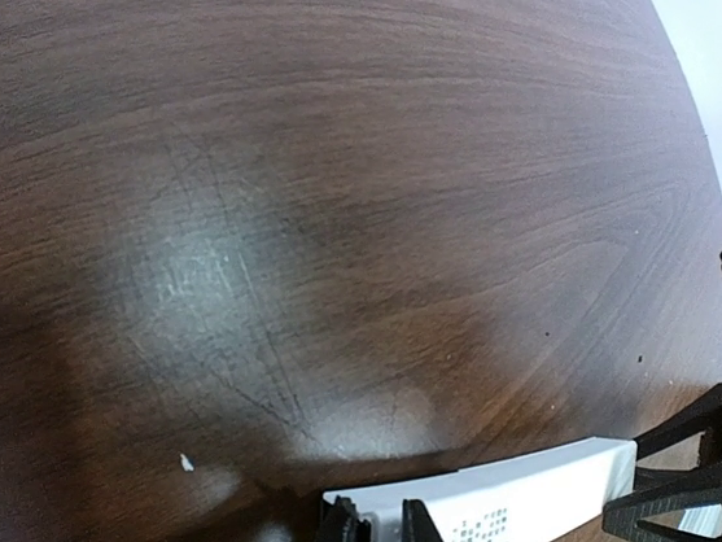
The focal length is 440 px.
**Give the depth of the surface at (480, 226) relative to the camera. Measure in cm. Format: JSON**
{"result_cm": 15.6}

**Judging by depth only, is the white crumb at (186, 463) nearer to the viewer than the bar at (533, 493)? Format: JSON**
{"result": true}

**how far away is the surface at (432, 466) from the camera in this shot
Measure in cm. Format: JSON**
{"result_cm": 13.0}

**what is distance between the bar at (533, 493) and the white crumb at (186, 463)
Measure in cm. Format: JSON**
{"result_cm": 10.3}

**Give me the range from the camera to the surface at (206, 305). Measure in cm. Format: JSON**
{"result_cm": 10.0}

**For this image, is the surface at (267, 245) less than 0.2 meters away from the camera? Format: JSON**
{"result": true}

